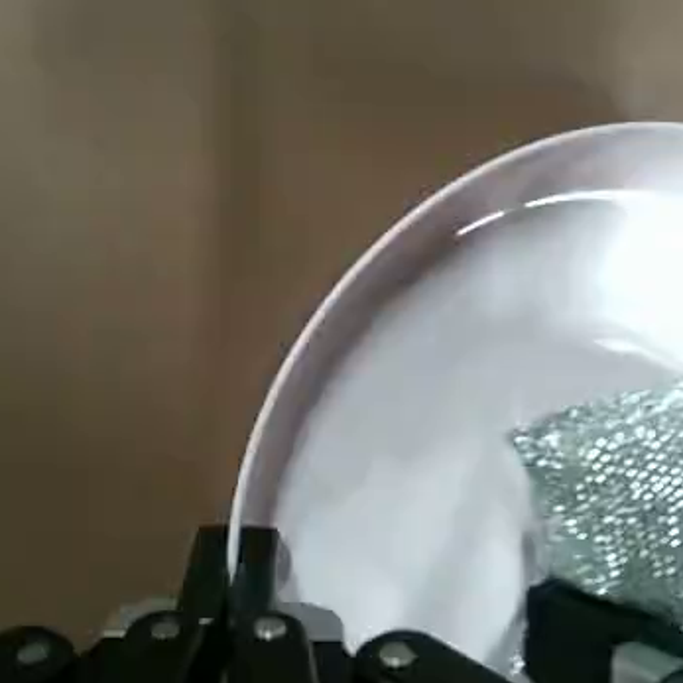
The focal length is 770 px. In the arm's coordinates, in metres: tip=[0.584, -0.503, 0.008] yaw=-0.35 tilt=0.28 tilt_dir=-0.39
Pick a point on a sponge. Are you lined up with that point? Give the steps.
Sponge: at (658, 481)
Spot straight below the gripper: (233, 555)
Gap right in the picture: about 0.097 m
Gap up in the picture: about 0.010 m
Picture right, in the arm's axes = (cos(yaw), sin(yaw)) = (cos(-0.35), sin(-0.35)) = (0.939, -0.343)
Picture up, in the arm's axes = (-sin(yaw), cos(yaw)) = (0.343, 0.939)
Move = gap right * picture right + gap up * picture up = 0.097 * (0.939, -0.343) + 0.010 * (0.343, 0.939) = (0.095, -0.024) m
Target = tip + move = (0.584, -0.503) + (0.095, -0.024) = (0.679, -0.527) m
Distance to move = sqrt(0.095^2 + (-0.024)^2) = 0.098 m
Lined up (within 0.02 m)? 0.098 >= 0.02, so no
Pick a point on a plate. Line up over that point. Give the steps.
Plate: at (573, 311)
Spot straight below the gripper: (233, 555)
Gap right in the picture: about 0.077 m
Gap up in the picture: about 0.049 m
Picture right, in the arm's axes = (cos(yaw), sin(yaw)) = (cos(-0.35), sin(-0.35)) = (0.939, -0.343)
Picture up, in the arm's axes = (-sin(yaw), cos(yaw)) = (0.343, 0.939)
Move = gap right * picture right + gap up * picture up = 0.077 * (0.939, -0.343) + 0.049 * (0.343, 0.939) = (0.089, 0.020) m
Target = tip + move = (0.584, -0.503) + (0.089, 0.020) = (0.673, -0.483) m
Distance to move = sqrt(0.089^2 + 0.020^2) = 0.091 m
Lined up before moving (within 0.02 m)? 0.091 >= 0.02, so no
